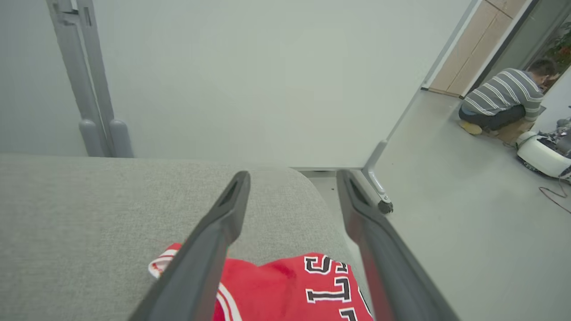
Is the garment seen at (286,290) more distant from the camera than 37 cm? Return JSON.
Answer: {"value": false}
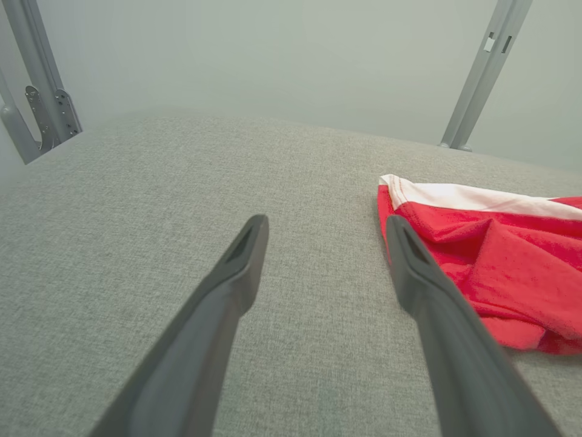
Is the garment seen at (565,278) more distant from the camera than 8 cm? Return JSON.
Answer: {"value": true}
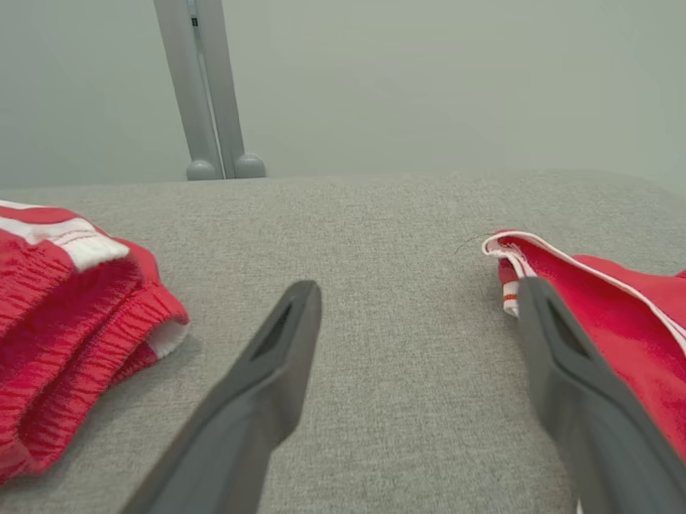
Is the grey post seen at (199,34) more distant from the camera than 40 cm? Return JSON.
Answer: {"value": true}
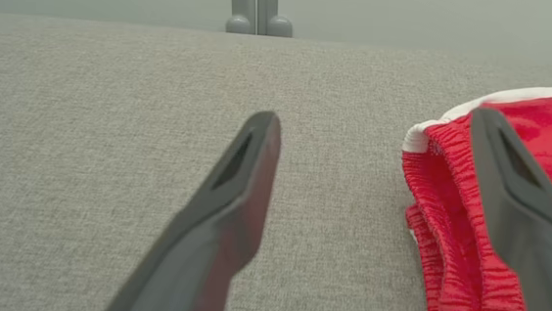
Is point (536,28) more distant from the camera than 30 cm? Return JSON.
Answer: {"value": true}
